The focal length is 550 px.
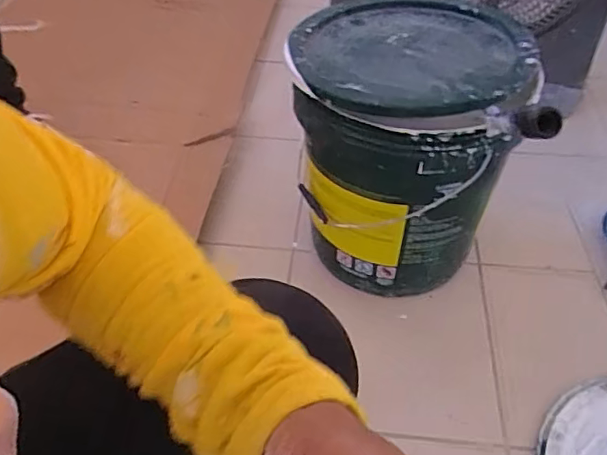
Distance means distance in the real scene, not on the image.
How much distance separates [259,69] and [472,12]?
73.7 cm

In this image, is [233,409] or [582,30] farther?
[582,30]

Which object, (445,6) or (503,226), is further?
(503,226)

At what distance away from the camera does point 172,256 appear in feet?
1.02

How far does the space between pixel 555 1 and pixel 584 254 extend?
60.5 centimetres

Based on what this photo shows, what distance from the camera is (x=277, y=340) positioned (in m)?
0.26

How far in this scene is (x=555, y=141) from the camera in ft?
3.81

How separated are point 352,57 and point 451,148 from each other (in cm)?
19.9

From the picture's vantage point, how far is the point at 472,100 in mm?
600

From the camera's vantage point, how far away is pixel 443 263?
0.82 m

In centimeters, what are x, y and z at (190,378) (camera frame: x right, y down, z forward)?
(-5.5, 7.4, 26.5)

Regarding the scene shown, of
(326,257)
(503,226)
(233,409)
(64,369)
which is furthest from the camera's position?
(503,226)

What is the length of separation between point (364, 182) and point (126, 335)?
444 mm

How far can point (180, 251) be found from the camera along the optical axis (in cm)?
31.7

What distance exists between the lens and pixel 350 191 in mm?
716

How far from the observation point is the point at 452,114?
0.60 meters

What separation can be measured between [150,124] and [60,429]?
2.897 feet

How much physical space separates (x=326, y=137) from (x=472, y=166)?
0.18 metres

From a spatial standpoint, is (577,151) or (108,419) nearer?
(108,419)

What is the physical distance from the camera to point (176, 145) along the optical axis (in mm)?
1169

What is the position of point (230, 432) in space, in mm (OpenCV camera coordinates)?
(-34, 94, 248)

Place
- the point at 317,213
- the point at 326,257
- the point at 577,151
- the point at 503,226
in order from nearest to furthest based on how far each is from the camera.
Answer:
the point at 317,213
the point at 326,257
the point at 503,226
the point at 577,151

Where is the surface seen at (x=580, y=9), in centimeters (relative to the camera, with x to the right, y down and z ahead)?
(59.5, -46.8, 119.0)
